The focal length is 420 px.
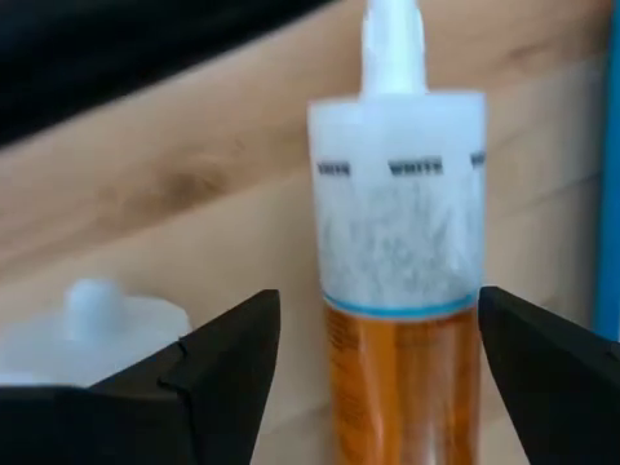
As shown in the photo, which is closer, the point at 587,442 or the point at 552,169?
the point at 587,442

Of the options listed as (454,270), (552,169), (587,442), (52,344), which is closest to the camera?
(587,442)

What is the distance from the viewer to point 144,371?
6.6cm

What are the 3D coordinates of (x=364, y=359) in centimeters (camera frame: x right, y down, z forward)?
(1.4, 3.3, 10.8)

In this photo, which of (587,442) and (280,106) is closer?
(587,442)

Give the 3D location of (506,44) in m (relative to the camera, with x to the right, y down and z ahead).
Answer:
(0.068, -0.065, 0.140)

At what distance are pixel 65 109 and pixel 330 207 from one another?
8.4 cm

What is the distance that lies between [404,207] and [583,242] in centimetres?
11.1

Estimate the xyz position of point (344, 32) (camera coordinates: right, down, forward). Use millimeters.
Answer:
(11, -63, 132)

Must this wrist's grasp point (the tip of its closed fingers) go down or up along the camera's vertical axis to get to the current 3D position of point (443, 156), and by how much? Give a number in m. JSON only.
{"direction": "up", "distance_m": 0.038}

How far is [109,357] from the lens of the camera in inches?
4.87

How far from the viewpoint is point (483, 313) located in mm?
100

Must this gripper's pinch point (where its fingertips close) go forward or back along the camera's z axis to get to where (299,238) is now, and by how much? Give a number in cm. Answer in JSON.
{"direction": "forward", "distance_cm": 3.8}

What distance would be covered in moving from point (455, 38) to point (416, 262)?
8.5cm

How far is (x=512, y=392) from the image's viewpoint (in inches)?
3.37

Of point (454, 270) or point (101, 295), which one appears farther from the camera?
point (101, 295)

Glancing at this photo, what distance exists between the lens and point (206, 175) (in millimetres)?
137

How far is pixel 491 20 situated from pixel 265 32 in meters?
0.076

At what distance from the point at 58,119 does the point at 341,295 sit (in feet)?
0.317

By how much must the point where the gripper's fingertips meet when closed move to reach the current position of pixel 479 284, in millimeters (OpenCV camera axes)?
(26, -6, 1)

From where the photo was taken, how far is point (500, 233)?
0.513ft

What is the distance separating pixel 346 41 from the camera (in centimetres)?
13.3

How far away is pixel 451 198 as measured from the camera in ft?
0.323

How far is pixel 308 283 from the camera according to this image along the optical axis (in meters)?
0.150

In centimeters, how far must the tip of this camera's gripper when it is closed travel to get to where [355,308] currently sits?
0.8

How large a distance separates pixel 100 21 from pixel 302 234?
8.6 cm

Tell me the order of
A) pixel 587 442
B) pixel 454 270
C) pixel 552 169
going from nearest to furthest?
pixel 587 442 < pixel 454 270 < pixel 552 169
